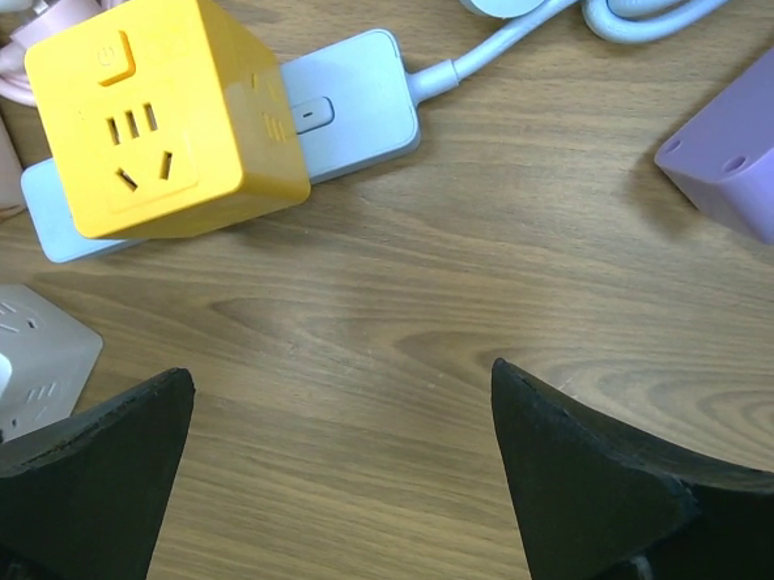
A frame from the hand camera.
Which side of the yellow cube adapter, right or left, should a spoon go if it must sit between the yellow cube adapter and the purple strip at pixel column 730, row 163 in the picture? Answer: right
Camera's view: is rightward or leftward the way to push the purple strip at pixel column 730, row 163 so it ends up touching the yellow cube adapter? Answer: leftward
